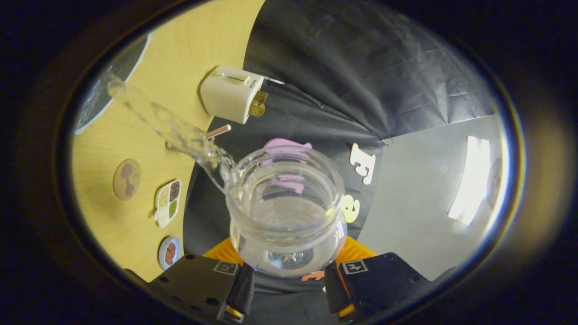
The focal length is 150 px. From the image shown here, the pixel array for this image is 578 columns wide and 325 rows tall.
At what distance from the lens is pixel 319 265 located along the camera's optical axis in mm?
80

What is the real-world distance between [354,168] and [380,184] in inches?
17.50

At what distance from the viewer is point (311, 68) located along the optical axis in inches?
27.78

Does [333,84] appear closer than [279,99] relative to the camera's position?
Yes

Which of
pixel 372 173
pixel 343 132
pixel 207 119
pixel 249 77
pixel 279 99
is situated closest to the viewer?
pixel 249 77

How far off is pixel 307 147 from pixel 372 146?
0.739m

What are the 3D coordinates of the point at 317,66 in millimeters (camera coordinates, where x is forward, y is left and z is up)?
(680, -151, 703)

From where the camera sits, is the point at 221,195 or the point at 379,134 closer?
the point at 221,195

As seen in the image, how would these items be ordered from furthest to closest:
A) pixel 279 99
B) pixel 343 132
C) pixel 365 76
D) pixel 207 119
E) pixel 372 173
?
pixel 372 173 → pixel 343 132 → pixel 279 99 → pixel 365 76 → pixel 207 119

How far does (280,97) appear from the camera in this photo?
0.925 meters

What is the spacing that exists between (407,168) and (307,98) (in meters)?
1.260

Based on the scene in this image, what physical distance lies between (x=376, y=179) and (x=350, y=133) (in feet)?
1.887

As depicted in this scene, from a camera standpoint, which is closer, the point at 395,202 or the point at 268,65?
the point at 268,65

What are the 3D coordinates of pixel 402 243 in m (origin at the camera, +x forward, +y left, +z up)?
(1.138, -1.268, -0.994)

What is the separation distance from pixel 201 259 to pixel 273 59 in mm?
1050

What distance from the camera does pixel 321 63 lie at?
0.649 m

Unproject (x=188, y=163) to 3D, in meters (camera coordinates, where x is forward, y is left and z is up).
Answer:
(0.448, 0.384, 0.022)

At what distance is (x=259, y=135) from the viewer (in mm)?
843

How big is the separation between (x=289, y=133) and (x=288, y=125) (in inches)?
2.74

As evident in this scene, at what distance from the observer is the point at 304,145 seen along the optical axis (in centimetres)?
95.2

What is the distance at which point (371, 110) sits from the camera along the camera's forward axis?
95.4 centimetres

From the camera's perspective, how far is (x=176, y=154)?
1.100 feet

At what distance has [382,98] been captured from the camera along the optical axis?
78.1 centimetres
